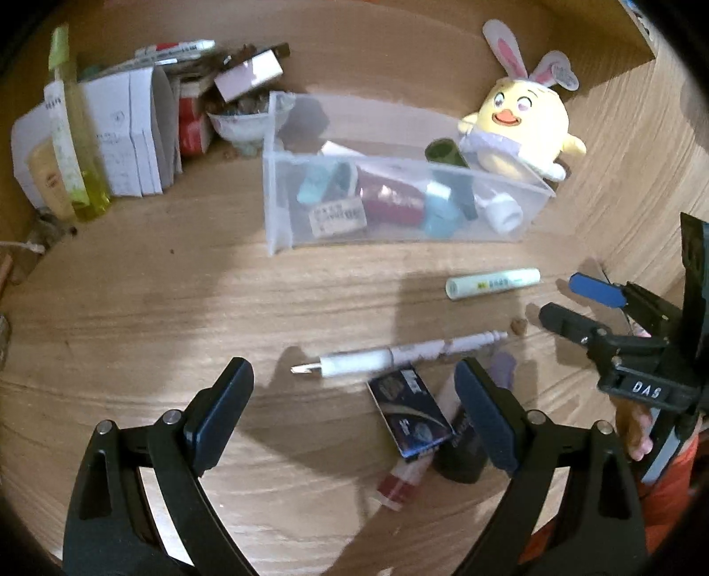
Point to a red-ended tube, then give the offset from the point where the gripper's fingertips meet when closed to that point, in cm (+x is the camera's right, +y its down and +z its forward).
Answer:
(401, 481), offset (2.2, 5.4, -3.1)

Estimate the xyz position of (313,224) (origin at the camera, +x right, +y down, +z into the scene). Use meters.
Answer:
(-0.027, -0.042, 0.181)

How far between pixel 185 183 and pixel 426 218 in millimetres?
239

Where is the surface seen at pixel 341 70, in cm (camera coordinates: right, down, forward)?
(-1.7, -30.0, 29.2)

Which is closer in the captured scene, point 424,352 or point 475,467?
point 475,467

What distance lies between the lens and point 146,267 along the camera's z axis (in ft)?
0.528

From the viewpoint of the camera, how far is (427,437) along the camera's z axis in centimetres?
11.0

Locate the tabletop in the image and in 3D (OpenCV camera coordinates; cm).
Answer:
(177, 310), at (-11.3, 1.6, 14.7)

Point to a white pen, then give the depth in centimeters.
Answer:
(390, 359), 14.4 centimeters

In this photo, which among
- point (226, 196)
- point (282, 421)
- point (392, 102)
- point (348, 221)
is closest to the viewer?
point (282, 421)

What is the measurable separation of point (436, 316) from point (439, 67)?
0.385 metres

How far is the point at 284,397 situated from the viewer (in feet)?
0.429

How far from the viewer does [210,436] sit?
0.065 metres

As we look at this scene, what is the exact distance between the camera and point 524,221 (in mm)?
231

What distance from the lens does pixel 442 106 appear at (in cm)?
36.0

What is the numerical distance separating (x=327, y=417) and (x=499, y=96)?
444mm

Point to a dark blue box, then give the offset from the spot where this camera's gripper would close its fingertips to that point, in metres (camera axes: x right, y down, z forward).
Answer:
(410, 414), offset (0.027, 0.027, -0.012)

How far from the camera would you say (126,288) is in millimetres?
147

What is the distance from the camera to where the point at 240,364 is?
0.096 m

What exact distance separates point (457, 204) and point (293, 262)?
0.433 feet

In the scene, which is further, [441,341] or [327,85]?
[327,85]

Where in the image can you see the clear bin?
[284,208]
